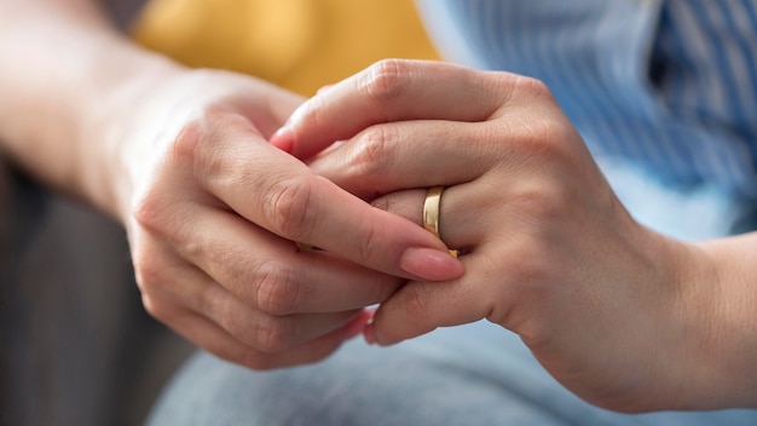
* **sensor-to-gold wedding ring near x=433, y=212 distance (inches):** 15.1
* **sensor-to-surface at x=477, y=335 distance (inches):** 20.1
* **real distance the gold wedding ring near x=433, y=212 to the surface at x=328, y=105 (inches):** 1.8
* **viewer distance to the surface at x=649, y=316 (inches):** 15.6
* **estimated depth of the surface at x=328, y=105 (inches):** 15.6
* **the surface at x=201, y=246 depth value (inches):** 15.6
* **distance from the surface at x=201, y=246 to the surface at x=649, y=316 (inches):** 5.3
